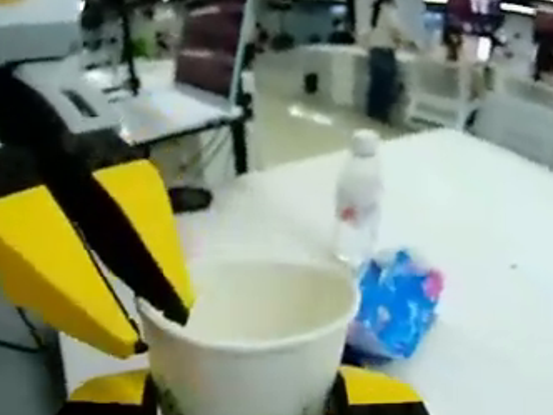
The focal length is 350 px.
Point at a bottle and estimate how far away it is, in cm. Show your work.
Pixel: (358, 190)
Endpoints: (336, 198), (380, 199)
Span in the image = √((380 - 336)² + (199 - 198)²) = 44 px
Physical span ≈ 5.5 cm
Distance = focal length · physical span / span in the image = 350 · 5.5 / 44 = 43.8 cm
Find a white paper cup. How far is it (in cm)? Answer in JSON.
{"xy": [244, 377], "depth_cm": 7.3}
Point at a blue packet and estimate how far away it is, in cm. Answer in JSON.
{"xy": [400, 285], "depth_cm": 35.6}
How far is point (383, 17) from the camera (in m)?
3.029
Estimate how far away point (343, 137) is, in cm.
333.8
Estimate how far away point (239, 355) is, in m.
0.072
